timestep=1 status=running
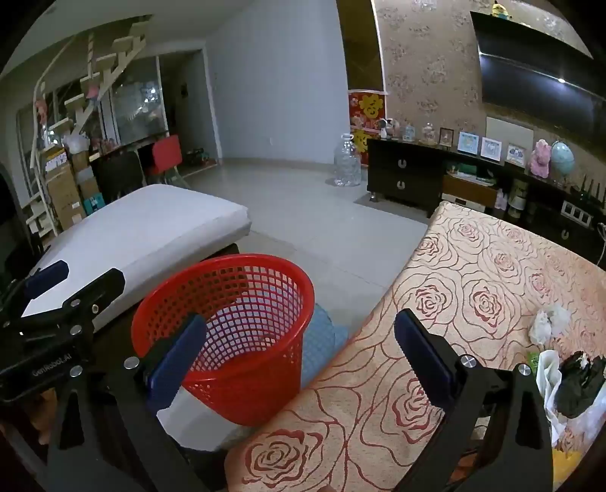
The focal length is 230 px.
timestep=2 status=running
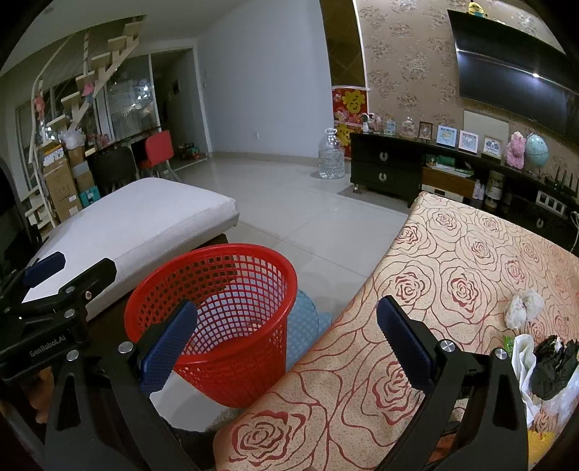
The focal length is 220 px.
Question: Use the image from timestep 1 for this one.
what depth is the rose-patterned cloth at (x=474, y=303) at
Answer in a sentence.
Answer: The z-distance from the camera to the rose-patterned cloth at (x=474, y=303) is 26.6cm.

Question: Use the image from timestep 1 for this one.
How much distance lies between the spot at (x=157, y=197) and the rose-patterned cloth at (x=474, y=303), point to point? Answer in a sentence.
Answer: A string stretched from the spot at (x=157, y=197) to the rose-patterned cloth at (x=474, y=303) would measure 93.7cm.

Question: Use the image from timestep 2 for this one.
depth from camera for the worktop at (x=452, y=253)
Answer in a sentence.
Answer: The z-distance from the camera to the worktop at (x=452, y=253) is 33.0cm.

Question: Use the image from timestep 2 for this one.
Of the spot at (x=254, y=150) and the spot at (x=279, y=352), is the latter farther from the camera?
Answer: no

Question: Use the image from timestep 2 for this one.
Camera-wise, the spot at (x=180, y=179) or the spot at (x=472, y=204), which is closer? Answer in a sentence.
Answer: Of the spot at (x=180, y=179) and the spot at (x=472, y=204), the camera is closer to the spot at (x=472, y=204).

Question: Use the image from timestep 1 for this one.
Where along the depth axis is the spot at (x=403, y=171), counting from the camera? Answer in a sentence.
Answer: The depth of the spot at (x=403, y=171) is 127.5cm.

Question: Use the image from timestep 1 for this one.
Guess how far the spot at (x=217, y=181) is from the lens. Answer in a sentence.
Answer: As far as I can tell, the spot at (x=217, y=181) is 252.5cm from the camera.

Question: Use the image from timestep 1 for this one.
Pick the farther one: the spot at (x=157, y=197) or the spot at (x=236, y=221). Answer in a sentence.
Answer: As for the spot at (x=157, y=197) and the spot at (x=236, y=221), the farther away is the spot at (x=157, y=197).

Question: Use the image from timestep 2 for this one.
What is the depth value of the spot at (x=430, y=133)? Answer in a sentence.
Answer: From where the picture was taken, the spot at (x=430, y=133) is about 103.1cm away.

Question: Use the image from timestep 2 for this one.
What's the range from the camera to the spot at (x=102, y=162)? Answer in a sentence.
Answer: The spot at (x=102, y=162) appears at a camera distance of 157.8cm.

